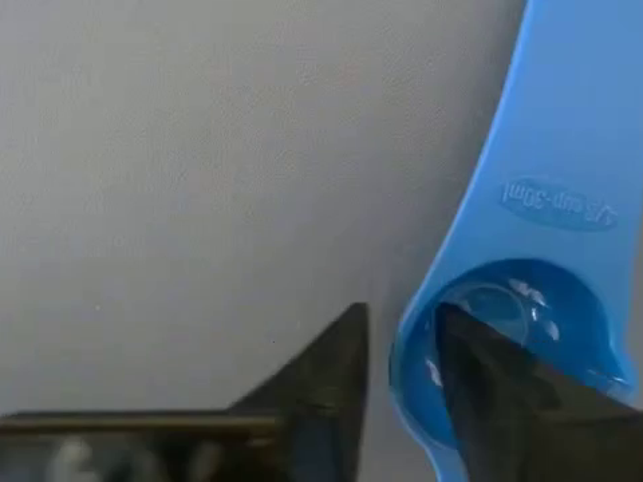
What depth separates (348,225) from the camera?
0.117m

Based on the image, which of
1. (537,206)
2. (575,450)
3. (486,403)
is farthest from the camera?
(537,206)

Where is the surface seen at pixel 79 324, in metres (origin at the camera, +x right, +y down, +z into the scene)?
(-0.064, 0.023, 0.122)

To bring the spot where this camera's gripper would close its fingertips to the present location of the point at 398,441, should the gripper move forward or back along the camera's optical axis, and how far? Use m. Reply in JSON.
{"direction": "forward", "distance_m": 0.024}

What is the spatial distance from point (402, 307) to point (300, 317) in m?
0.029

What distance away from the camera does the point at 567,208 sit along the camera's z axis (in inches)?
3.69

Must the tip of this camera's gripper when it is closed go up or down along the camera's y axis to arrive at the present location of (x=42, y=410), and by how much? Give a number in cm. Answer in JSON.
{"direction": "down", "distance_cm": 2.7}

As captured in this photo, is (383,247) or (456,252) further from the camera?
(383,247)

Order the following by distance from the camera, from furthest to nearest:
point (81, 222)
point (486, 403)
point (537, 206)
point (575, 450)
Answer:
1. point (81, 222)
2. point (537, 206)
3. point (486, 403)
4. point (575, 450)

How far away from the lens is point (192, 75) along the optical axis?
109mm

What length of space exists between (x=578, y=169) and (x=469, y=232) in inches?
1.15

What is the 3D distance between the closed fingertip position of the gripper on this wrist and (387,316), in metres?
0.015

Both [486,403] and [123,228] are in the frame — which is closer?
[486,403]

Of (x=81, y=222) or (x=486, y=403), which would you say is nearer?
(x=486, y=403)

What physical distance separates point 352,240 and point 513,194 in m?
0.043

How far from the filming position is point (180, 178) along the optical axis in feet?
0.374

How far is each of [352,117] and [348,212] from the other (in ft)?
0.081

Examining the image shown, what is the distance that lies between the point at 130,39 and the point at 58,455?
98mm

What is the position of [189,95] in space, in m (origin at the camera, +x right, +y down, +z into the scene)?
(-0.032, -0.036, 0.110)

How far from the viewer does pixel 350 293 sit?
0.398ft

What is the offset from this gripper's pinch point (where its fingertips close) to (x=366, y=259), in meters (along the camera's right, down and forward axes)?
(-0.008, -0.015, 0.011)

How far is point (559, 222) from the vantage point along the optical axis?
0.094 m

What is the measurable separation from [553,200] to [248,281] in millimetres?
80

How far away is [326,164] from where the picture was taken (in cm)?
11.4

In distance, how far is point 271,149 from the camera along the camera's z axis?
0.370 ft

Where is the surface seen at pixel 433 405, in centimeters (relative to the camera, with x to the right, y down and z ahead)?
(2.6, 3.9, 10.0)

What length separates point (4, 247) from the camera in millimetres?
117
